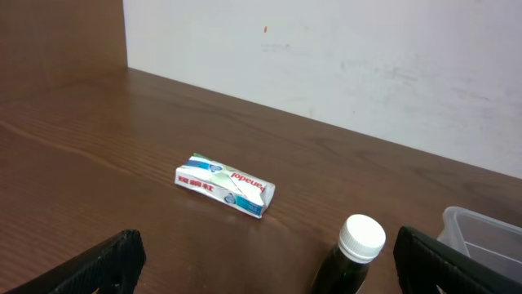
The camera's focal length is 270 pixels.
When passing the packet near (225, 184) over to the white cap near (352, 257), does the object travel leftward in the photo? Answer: No.
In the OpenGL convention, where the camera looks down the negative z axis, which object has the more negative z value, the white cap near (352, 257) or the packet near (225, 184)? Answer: The packet.
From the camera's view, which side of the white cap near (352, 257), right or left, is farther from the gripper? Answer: Right.
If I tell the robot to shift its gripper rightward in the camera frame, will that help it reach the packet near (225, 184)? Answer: No.
